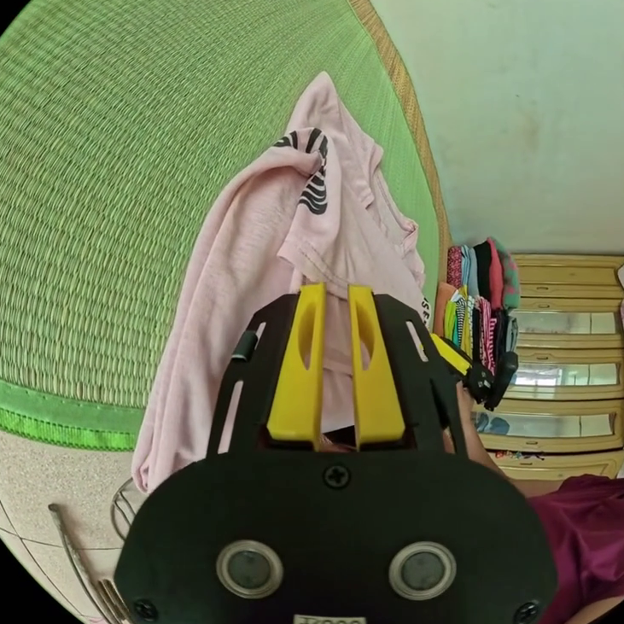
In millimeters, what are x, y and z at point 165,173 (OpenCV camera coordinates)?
(-114, -101, 145)

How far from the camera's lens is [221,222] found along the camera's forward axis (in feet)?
0.566

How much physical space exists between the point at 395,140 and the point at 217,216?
69.0 centimetres

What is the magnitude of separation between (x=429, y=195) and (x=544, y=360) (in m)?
1.950

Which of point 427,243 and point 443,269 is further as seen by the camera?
point 443,269

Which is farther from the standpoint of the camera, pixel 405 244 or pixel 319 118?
pixel 405 244

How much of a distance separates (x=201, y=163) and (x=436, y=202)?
1473 millimetres

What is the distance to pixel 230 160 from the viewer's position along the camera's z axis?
0.190m

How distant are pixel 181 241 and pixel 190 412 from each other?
12.3 centimetres

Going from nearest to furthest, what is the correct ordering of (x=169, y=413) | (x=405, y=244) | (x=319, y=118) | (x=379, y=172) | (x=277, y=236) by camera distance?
(x=169, y=413), (x=277, y=236), (x=319, y=118), (x=379, y=172), (x=405, y=244)

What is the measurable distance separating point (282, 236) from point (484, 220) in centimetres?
215.8

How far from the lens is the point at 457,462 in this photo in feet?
0.156

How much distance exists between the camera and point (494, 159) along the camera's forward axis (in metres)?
1.017

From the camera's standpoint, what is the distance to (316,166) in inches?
9.89

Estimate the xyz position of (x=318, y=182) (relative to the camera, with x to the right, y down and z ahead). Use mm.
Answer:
(6, -153, 260)

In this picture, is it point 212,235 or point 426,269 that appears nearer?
point 212,235

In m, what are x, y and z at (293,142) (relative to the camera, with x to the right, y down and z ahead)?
(-0.024, -0.181, 0.221)

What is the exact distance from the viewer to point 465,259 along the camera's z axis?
5.344 feet

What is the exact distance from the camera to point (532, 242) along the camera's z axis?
1.647 meters

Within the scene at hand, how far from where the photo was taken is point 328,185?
0.239 metres

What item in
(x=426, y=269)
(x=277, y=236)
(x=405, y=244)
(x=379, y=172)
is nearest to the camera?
(x=277, y=236)

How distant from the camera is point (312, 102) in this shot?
250mm

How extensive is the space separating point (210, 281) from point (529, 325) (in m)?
2.644
